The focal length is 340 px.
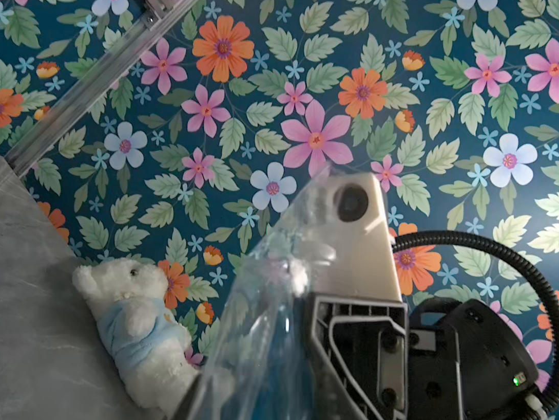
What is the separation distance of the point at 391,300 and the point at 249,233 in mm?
500

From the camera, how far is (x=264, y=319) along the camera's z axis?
10.4 cm

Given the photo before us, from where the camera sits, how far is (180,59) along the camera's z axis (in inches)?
25.27

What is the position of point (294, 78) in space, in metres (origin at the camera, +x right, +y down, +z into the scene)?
(0.027, -0.230, 0.632)

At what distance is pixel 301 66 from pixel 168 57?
0.835 feet

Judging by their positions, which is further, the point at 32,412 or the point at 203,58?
the point at 203,58

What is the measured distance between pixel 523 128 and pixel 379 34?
11.75 inches

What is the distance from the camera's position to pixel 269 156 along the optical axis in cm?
64.0

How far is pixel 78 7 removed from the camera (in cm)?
51.0

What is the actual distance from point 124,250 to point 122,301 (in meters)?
0.195

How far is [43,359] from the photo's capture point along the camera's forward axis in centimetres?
42.6

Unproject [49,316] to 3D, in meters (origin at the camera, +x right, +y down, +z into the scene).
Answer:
(-0.320, 0.137, 0.475)

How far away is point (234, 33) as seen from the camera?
634mm

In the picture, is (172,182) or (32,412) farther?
(172,182)

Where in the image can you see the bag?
(263, 362)

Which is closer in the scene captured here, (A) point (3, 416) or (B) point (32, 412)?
(A) point (3, 416)

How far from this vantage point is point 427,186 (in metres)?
0.626

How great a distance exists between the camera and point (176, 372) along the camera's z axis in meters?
0.464
